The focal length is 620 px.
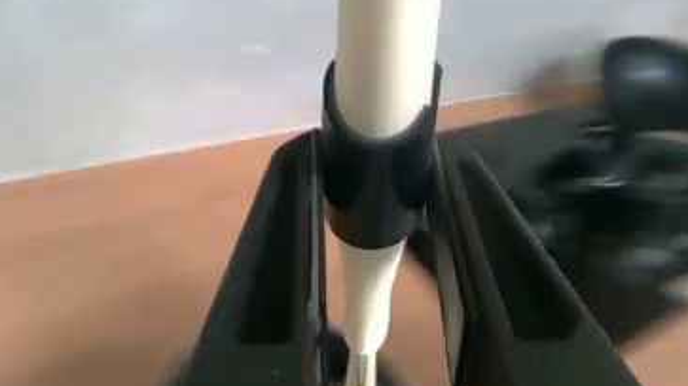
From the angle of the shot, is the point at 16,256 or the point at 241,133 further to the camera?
the point at 241,133

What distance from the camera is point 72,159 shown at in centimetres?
73.2

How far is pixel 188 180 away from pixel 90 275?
19.5 centimetres

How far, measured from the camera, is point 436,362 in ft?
2.129

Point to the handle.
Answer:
[385, 46]

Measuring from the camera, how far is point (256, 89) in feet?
2.770

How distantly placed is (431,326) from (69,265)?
385 millimetres

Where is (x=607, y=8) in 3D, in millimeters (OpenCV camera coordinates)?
(394, -276, 915)

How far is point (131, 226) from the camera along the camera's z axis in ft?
2.194

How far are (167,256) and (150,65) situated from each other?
23.1cm

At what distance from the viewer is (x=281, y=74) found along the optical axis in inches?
33.64

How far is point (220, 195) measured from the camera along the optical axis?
75.8cm

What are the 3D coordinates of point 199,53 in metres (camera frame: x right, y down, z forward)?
(-0.175, -0.171, 0.747)

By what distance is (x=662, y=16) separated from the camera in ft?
3.768

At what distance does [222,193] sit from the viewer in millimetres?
759

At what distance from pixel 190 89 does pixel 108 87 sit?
106mm

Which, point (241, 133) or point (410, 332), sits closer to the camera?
point (410, 332)
